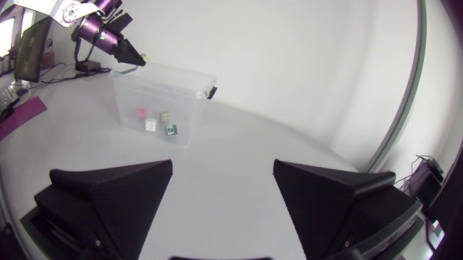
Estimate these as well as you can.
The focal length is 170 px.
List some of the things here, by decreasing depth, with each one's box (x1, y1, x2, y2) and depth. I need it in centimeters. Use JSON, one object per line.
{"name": "white cube", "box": [145, 118, 157, 132], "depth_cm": 42.2}
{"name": "teal cube", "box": [165, 124, 178, 136], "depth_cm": 42.2}
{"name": "pink cube", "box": [137, 108, 148, 120], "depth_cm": 40.3}
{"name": "clear plastic box", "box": [111, 64, 216, 146], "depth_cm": 37.2}

